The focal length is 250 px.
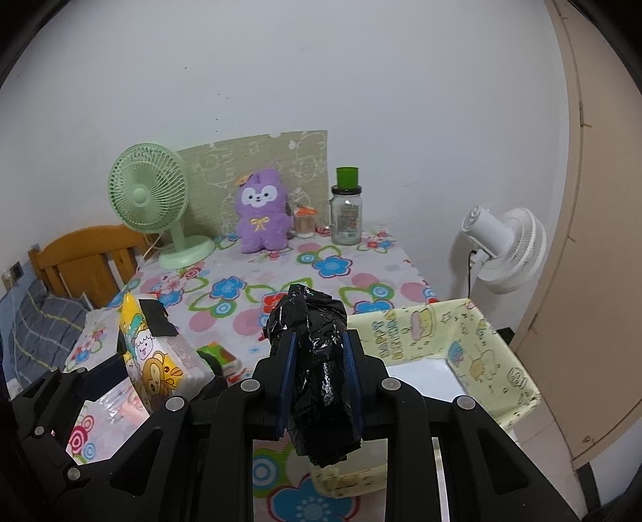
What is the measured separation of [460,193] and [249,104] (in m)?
0.695

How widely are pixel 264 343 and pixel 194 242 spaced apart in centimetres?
43.6

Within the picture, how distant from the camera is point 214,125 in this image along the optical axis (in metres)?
0.542

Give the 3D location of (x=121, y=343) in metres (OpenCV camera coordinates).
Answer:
(-0.125, 0.043, 0.115)

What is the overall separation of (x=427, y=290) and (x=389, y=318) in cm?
23.1

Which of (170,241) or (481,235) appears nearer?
(481,235)

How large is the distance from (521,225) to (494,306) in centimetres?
57.7

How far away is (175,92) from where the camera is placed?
465mm

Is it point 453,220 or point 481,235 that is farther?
point 453,220

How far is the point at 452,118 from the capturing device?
1.824 ft

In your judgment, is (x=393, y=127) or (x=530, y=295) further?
(x=530, y=295)

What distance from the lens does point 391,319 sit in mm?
242

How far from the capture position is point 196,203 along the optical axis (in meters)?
0.653

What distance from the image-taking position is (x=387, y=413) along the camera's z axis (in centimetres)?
6.7

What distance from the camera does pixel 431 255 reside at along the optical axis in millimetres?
800

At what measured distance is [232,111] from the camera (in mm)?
529

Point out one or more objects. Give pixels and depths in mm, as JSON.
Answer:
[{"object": "pale yellow fabric box", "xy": [482, 353], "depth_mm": 211}]

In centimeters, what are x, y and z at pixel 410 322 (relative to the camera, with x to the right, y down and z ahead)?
(9.7, 4.9, 24.6)
